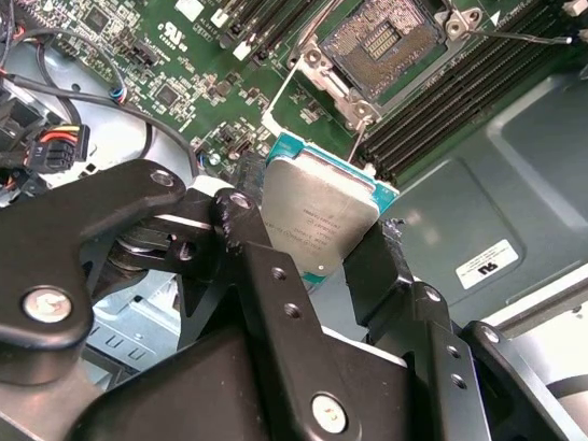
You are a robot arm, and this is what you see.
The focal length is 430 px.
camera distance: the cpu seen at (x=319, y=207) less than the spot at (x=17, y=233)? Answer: No.
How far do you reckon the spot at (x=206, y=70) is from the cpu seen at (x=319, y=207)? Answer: 0.17 m.
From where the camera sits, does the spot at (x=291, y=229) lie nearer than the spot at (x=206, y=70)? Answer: Yes.
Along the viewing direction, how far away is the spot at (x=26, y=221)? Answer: 0.07 m.
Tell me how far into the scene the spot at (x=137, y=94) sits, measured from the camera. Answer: 0.28 m.
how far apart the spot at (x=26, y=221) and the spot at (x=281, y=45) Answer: 0.22 m.
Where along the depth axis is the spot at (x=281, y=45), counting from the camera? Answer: 0.26 m.
